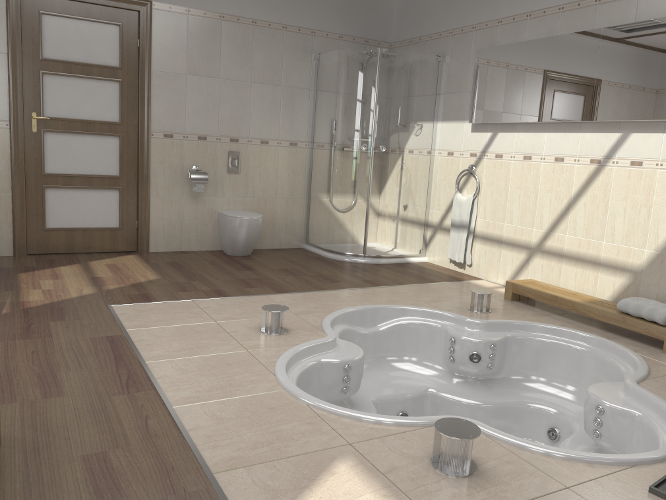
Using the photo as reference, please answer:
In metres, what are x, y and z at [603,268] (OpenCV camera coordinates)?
(1.84, 0.13, 3.97)

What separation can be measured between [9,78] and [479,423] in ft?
14.0

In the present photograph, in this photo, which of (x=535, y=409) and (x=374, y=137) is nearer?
(x=535, y=409)

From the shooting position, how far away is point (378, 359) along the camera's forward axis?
3797mm

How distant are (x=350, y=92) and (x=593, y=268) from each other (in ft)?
8.34

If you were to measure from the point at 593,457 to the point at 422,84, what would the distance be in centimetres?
396

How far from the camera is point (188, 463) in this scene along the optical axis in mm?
1838

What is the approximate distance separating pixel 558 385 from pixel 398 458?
1.97m

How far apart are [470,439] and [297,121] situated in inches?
172

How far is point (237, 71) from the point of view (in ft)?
17.5

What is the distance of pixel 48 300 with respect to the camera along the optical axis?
3.53m

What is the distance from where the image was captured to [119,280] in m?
4.15

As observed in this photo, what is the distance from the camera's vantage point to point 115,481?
1.72m

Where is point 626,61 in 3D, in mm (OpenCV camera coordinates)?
(1850, -1188, 3697)

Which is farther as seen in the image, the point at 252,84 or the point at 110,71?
the point at 252,84

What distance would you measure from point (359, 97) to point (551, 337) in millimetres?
2715

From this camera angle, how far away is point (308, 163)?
19.2ft

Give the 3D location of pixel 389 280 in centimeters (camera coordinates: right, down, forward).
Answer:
(45, 24, 471)

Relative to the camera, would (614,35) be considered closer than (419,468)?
No

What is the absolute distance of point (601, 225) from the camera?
3.98m

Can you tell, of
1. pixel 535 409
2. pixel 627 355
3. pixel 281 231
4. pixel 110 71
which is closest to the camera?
pixel 627 355

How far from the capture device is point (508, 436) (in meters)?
2.11

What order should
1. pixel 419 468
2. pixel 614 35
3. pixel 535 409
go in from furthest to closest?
pixel 614 35 > pixel 535 409 > pixel 419 468
